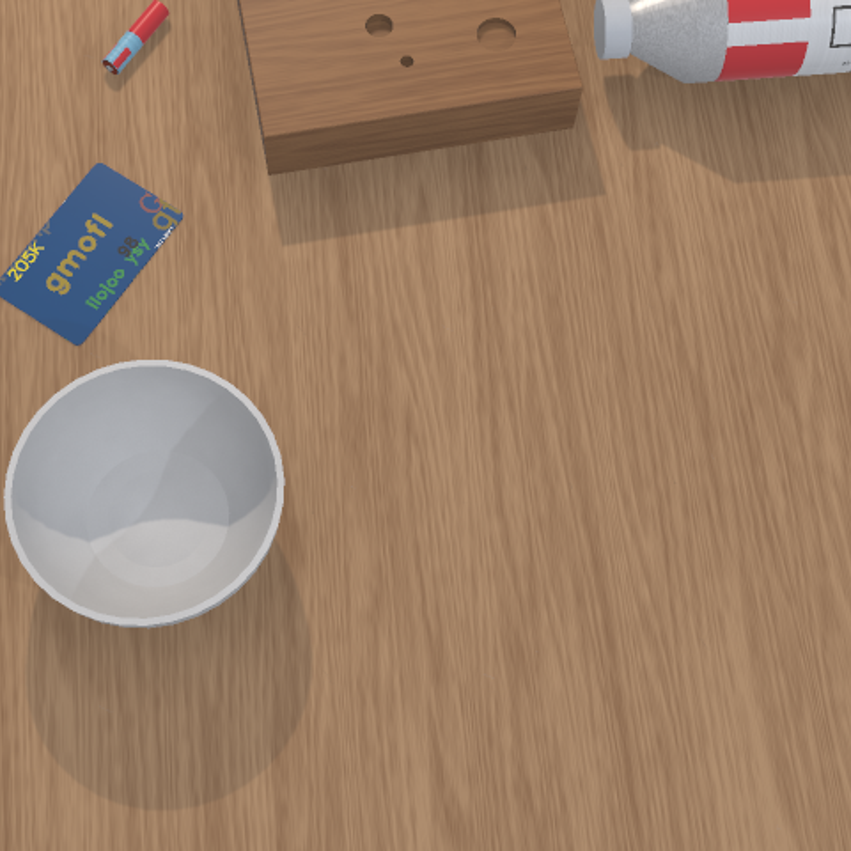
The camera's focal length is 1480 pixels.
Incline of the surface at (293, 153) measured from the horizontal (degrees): 90 deg
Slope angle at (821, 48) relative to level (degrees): 70 deg
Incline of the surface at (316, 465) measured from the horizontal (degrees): 0 deg
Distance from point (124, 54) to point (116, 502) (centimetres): 23.7 cm
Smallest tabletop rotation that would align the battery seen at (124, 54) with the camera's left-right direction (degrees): 57 deg
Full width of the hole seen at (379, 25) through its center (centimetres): 1.4 cm
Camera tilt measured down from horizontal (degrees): 70 deg
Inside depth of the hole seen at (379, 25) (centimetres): 0.5 cm
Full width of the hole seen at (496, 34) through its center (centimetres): 2.0 cm
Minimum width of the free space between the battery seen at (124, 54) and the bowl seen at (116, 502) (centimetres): 18.3 cm
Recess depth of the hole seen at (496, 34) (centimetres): 0.4 cm
